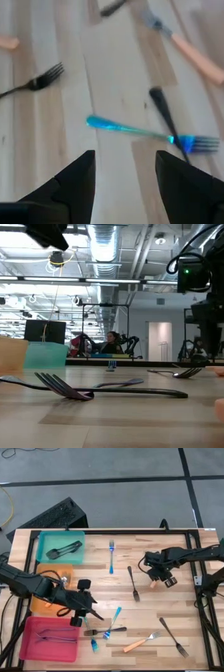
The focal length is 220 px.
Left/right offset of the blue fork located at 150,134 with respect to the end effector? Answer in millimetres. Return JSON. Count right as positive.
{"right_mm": 51}
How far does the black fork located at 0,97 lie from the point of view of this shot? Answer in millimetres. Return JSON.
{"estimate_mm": 346}
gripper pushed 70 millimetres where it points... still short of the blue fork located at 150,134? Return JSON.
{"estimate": true}
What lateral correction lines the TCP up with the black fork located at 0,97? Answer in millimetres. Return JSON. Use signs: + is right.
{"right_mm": -181}
